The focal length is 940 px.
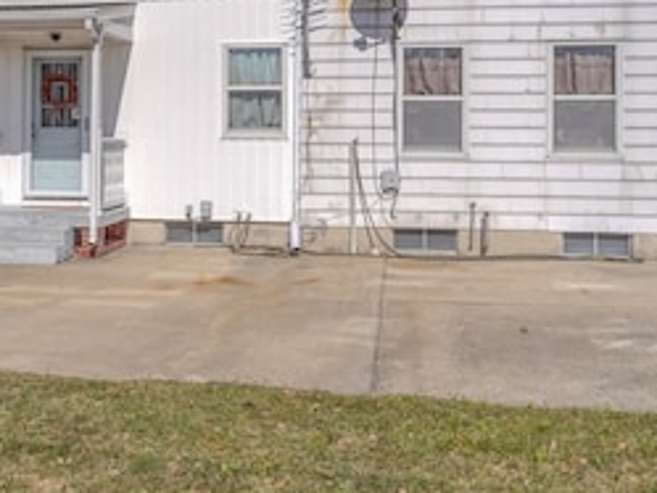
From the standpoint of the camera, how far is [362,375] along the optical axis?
657cm

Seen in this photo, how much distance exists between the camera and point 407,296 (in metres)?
9.89

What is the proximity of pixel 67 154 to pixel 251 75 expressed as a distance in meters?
2.88

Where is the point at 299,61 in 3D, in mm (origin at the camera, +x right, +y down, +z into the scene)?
(-402, -2531, 12881)

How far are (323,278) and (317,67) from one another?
344 centimetres

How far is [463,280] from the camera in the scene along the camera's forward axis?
1108 centimetres

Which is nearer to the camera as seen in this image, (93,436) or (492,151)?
(93,436)

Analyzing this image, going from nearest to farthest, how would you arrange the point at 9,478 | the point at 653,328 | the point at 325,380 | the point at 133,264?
1. the point at 9,478
2. the point at 325,380
3. the point at 653,328
4. the point at 133,264

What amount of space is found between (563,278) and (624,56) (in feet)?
11.4

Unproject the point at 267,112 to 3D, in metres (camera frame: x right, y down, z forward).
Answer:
(-0.85, -1.87, 13.06)

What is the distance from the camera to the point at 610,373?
22.8 ft

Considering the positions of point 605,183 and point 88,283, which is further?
point 605,183

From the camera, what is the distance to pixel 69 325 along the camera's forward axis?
784 cm

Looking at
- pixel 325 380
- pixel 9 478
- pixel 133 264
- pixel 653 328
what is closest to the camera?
pixel 9 478

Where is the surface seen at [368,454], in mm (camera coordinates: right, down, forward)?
(160, 1003, 4894)

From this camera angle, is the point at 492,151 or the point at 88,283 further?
the point at 492,151

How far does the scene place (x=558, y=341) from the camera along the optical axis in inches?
312

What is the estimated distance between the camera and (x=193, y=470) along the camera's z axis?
4.54 meters

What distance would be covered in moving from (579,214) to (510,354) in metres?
6.27

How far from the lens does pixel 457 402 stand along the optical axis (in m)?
5.90

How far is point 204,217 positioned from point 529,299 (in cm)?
492

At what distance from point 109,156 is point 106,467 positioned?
28.3 feet

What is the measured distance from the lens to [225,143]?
13.1m
